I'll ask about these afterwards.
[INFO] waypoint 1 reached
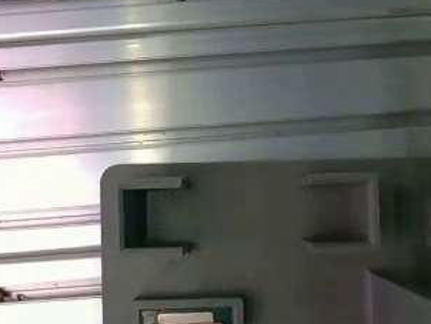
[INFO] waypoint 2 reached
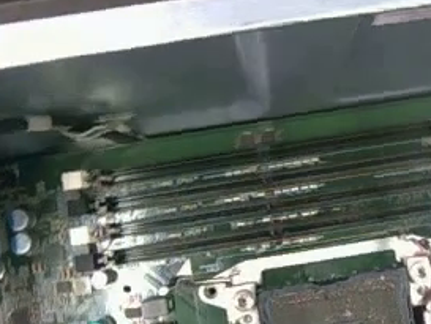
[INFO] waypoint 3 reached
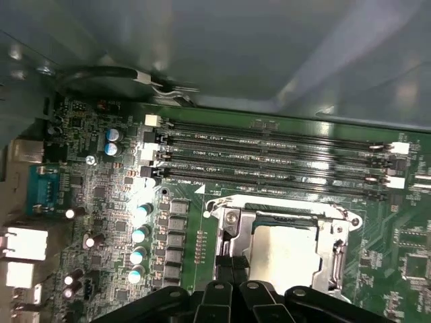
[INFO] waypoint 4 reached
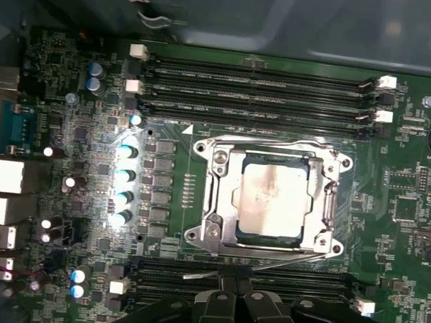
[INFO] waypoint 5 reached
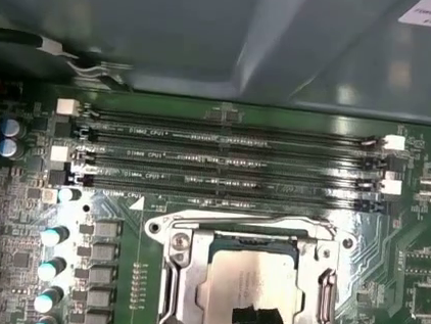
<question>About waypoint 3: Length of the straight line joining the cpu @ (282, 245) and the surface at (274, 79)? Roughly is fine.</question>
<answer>approx 0.10 m</answer>
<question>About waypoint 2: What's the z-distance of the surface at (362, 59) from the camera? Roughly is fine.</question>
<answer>Around 0.18 m.</answer>
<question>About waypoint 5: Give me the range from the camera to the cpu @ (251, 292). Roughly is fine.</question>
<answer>It's roughly 0.19 m from the lens.</answer>
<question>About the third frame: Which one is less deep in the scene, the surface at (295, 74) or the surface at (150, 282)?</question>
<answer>It looks like the surface at (295, 74) is nearer.</answer>
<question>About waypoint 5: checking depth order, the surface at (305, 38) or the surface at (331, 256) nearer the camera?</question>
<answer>Closer: the surface at (305, 38)</answer>
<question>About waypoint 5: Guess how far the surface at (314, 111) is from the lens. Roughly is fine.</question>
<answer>About 0.20 m from the camera.</answer>
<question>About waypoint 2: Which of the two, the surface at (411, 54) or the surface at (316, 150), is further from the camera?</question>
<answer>The surface at (316, 150) sits farther back.</answer>
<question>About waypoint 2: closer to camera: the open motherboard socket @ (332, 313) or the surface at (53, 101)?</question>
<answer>Should be the surface at (53, 101).</answer>
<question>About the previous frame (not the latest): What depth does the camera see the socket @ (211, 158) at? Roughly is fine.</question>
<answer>0.18 m from the camera.</answer>
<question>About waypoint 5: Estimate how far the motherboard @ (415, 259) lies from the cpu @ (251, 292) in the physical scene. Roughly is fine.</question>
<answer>About 0.09 m, straight-line.</answer>
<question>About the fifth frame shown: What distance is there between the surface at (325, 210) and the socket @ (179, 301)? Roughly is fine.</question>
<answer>Best guess: 0.08 m.</answer>
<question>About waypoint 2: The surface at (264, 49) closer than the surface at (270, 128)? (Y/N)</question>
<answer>Y</answer>
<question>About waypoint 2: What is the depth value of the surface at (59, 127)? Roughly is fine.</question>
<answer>Roughly 0.22 m from the viewpoint.</answer>
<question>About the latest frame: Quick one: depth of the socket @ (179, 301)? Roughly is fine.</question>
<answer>About 0.19 m.</answer>
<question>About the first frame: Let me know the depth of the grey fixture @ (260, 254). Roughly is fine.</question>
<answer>It's about 0.30 m away.</answer>
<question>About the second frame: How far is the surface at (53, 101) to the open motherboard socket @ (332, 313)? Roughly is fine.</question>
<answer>Roughly 0.13 m in a straight line.</answer>
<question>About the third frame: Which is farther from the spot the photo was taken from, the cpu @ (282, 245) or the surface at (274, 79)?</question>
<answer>The cpu @ (282, 245) is deeper.</answer>
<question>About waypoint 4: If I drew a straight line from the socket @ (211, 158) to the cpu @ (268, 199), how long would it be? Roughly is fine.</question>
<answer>About 0.04 m apart.</answer>
